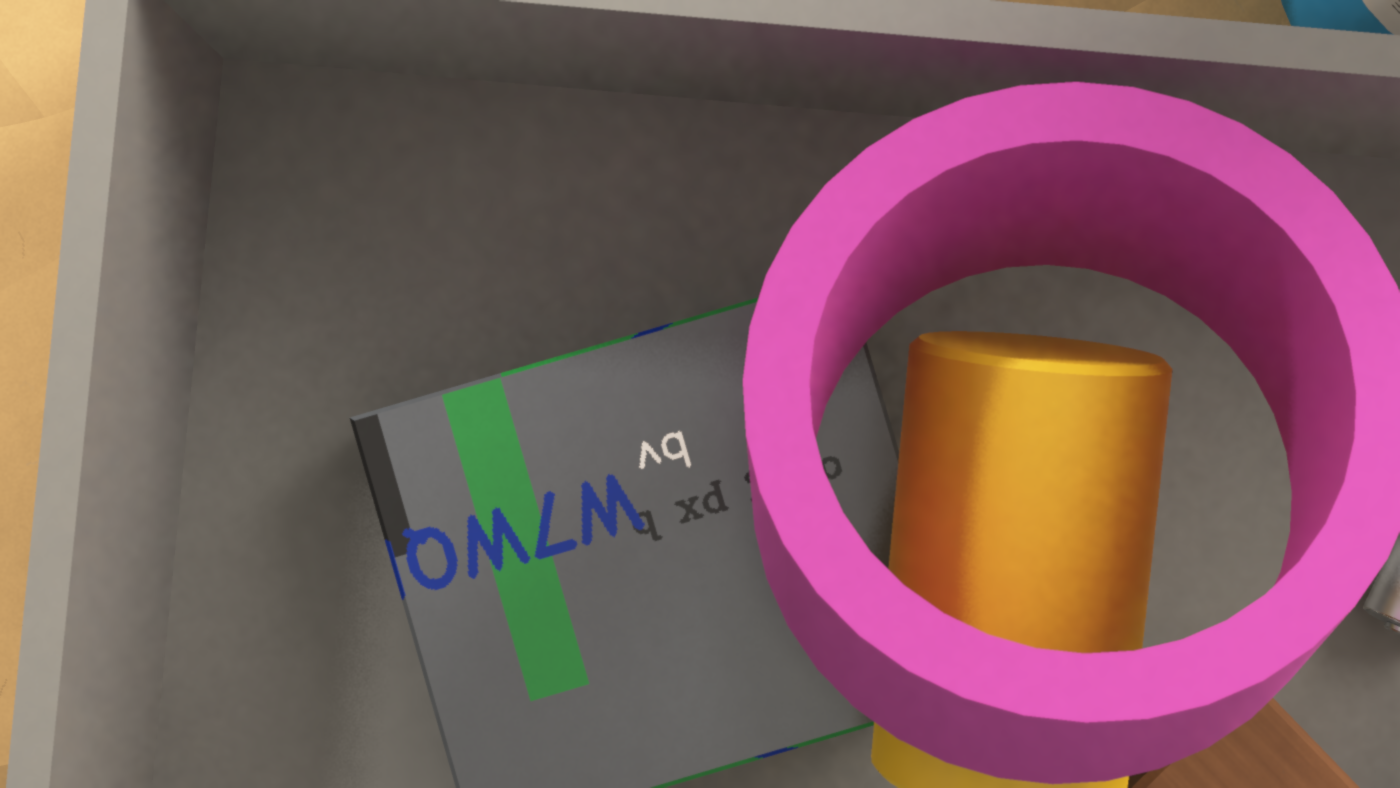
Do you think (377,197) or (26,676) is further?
(377,197)

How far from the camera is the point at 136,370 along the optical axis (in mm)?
397

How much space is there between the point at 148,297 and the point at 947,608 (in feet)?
0.47

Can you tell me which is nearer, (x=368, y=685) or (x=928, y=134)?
(x=928, y=134)

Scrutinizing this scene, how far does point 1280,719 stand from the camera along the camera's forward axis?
15.94 inches

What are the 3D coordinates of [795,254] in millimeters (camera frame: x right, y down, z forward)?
(14, -20, 343)

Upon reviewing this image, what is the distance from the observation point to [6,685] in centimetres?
44.0

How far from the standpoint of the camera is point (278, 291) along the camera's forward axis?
441mm

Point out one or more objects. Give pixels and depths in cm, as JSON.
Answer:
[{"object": "box", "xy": [611, 560], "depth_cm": 41.1}]

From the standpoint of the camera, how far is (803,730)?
0.41m

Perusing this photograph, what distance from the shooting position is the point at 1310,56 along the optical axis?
370 mm

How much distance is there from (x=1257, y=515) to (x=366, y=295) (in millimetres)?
169

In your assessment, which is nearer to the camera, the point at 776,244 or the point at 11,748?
the point at 11,748

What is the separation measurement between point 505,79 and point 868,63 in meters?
0.08

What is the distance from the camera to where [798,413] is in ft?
1.10

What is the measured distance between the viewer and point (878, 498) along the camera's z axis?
1.352ft

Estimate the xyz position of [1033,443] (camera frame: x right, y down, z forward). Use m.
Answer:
(0.051, 0.007, 0.363)

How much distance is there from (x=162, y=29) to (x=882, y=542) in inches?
5.84
